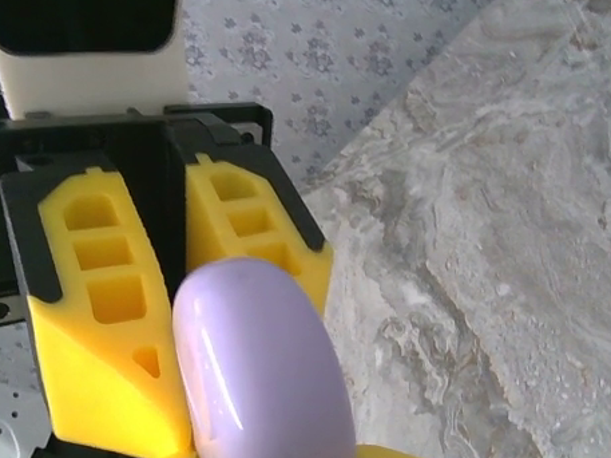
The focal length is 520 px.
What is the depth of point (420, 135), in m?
0.593
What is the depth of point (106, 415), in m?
0.095
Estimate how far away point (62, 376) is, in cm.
9.6
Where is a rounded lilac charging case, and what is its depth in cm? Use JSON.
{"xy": [270, 409], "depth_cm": 7.0}
